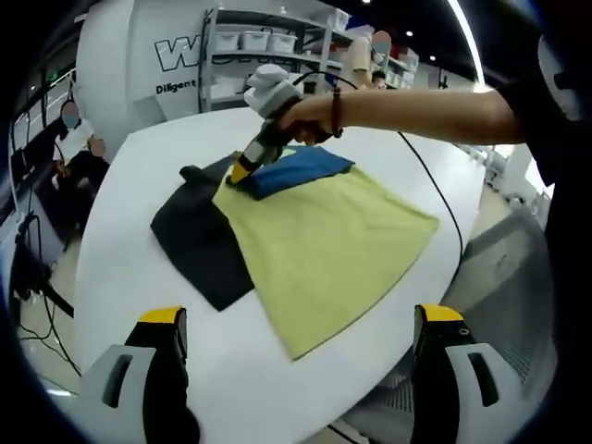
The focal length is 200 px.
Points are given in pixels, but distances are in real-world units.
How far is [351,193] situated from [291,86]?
8.98 inches

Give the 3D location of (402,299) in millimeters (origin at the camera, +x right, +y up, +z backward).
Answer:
(131, -99, -213)

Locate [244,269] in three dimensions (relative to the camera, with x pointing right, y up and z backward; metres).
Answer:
(-0.065, -0.056, -0.220)

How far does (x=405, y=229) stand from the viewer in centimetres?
31.3

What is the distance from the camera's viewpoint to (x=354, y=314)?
0.195m

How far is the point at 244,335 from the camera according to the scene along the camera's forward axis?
16.6 centimetres

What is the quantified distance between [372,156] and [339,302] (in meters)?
0.498

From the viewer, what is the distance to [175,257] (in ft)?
0.696

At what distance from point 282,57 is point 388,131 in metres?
2.463

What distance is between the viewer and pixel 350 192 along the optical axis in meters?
0.374

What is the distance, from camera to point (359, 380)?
13.9 centimetres

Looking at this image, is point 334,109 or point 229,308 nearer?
point 229,308

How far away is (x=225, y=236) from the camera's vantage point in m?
0.250

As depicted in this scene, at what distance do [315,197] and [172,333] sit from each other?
0.310 m

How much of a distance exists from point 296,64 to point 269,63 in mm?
476

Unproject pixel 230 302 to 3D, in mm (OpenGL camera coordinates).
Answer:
(-74, -86, -188)

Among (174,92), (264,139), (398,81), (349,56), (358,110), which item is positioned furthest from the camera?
(398,81)

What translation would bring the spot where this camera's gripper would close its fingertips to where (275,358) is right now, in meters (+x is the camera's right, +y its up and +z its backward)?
(-0.021, -0.079, -0.028)

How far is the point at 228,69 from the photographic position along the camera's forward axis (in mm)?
1904

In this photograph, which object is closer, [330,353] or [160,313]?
[160,313]

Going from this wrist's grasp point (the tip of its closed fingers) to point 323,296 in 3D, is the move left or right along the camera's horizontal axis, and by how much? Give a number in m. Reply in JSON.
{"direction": "right", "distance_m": 0.028}

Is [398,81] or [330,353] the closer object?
[330,353]

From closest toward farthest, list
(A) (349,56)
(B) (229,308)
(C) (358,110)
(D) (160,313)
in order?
(D) (160,313)
(B) (229,308)
(C) (358,110)
(A) (349,56)

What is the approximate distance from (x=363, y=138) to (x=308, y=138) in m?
0.552

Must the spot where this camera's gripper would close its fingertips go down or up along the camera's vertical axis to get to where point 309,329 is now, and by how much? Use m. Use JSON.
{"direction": "down", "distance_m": 0.058}

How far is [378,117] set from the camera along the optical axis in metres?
0.214

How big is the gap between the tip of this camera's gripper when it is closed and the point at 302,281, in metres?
0.097
